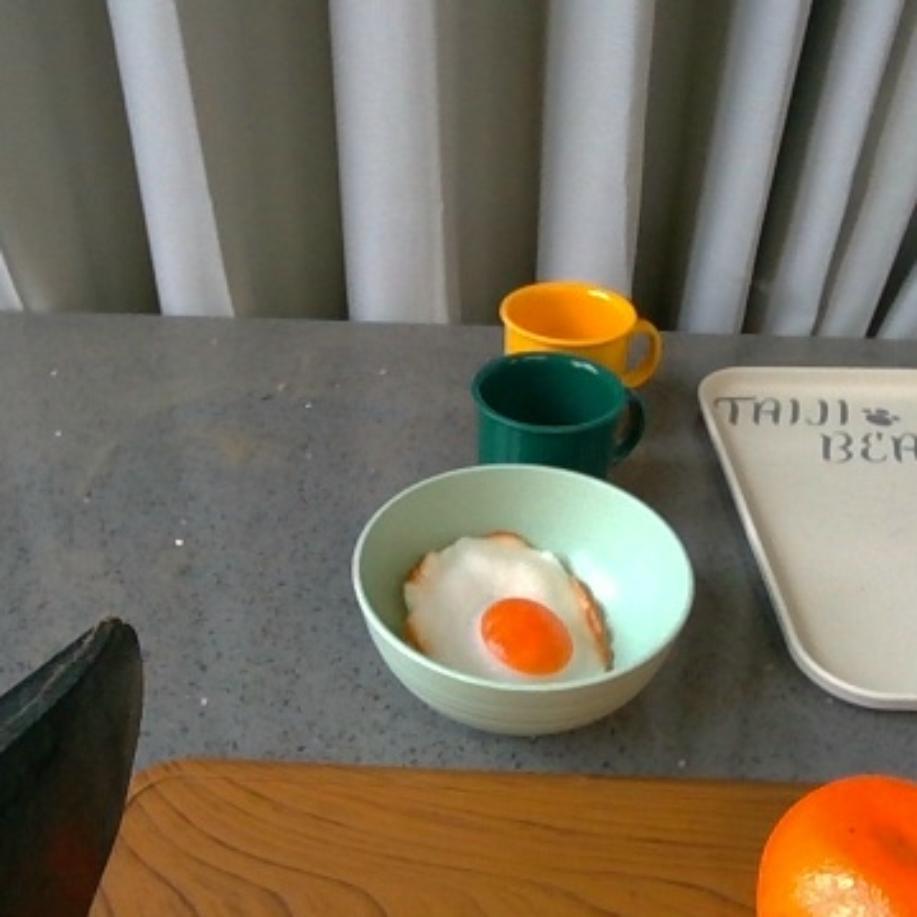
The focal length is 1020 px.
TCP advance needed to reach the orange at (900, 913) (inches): 3.4
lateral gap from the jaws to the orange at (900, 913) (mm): right: 107
